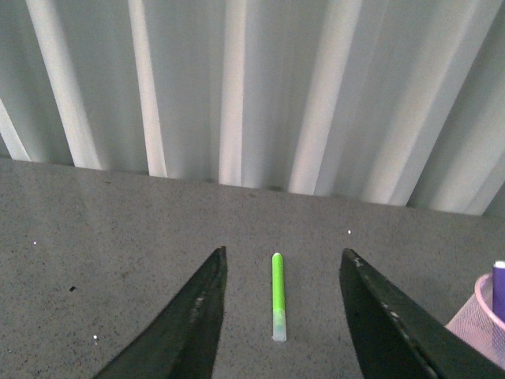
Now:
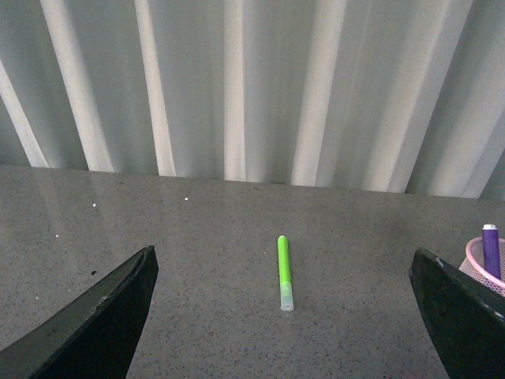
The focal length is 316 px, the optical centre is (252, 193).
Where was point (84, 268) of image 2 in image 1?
[63, 282]
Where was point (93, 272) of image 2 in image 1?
[72, 288]
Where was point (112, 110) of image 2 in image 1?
[100, 105]
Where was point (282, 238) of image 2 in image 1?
[277, 255]
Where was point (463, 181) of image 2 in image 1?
[468, 198]
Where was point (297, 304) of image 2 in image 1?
[290, 333]
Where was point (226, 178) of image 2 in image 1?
[221, 181]
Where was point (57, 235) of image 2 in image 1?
[34, 242]
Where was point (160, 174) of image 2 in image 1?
[150, 173]
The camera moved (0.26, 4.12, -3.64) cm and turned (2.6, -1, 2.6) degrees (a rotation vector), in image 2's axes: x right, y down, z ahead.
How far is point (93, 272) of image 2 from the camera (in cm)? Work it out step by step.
Match in image 1: (72, 288)
Lens distortion: small
Without the rotation = (72, 288) rotated by (-2.6, 1, -2.6) degrees = (81, 311)
Shift in y = 311 - 272 = 39 px
Pixels from centre = 311 - 193 = 118 px
Depth = (focal length * move down - pixels from centre * move ahead) / shift = (316 * 4.12 - 118 * (-3.64)) / 39 = (1301.92 - (-429.52)) / 39 = 1731.44 / 39 = 44.4 cm
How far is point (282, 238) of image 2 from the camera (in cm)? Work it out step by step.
Match in image 1: (277, 255)
Lens distortion: small
Without the rotation = (277, 255) rotated by (-2.6, 1, -2.6) degrees = (286, 269)
Shift in y = 269 - 238 = 31 px
Pixels from centre = 269 - 193 = 76 px
Depth = (focal length * move down - pixels from centre * move ahead) / shift = (316 * 4.12 - 76 * (-3.64)) / 31 = (1301.92 - (-276.64)) / 31 = 1578.56 / 31 = 50.9 cm
